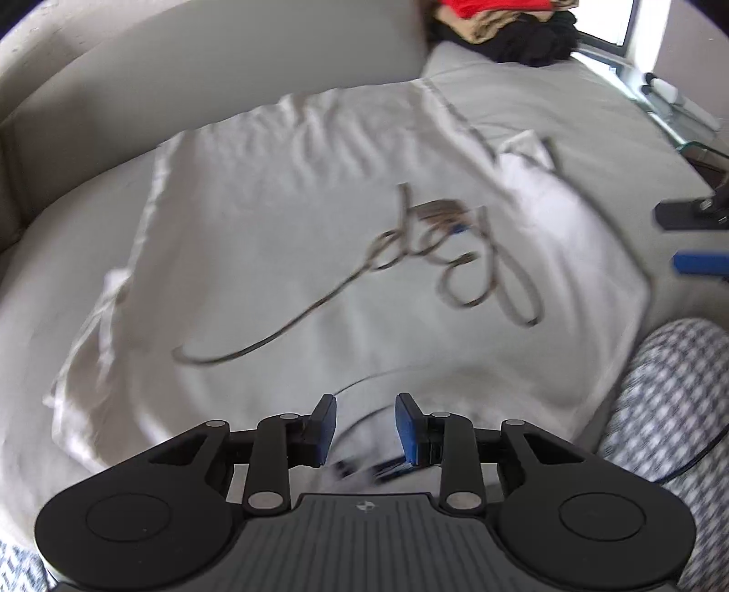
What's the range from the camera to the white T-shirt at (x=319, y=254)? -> 0.262 m
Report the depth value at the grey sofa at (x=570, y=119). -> 0.298 m
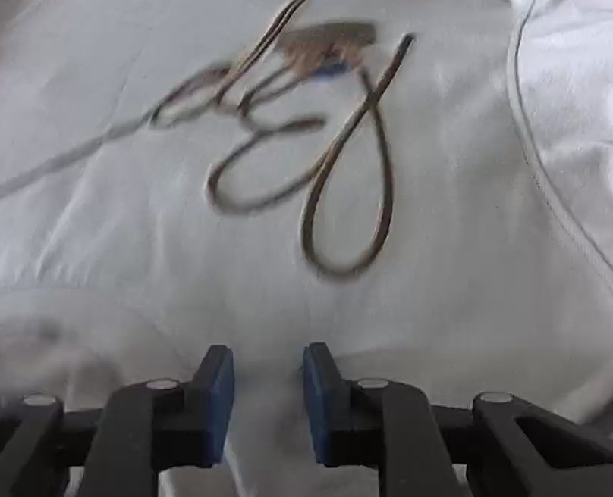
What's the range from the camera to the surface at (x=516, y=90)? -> 0.221 m
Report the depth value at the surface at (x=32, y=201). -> 0.232 m
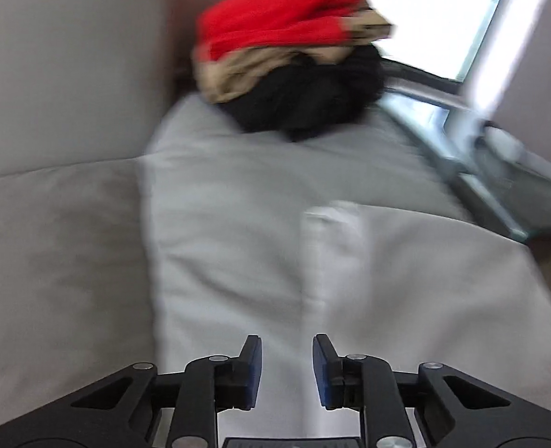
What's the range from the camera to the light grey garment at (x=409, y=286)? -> 0.219 m
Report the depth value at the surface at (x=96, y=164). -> 0.408 m
